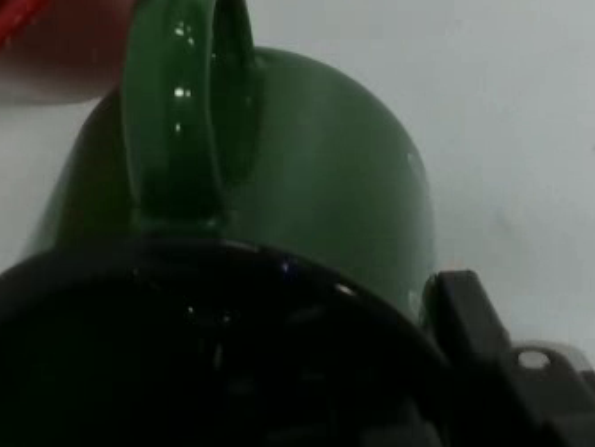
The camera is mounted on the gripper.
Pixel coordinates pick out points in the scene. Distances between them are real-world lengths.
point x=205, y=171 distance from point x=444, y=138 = 15.5 cm
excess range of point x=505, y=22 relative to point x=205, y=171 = 14.2 cm
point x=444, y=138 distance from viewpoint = 28.8 cm
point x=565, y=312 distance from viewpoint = 28.1 cm
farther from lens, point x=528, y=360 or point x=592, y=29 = Point x=592, y=29
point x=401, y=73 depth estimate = 29.0 cm
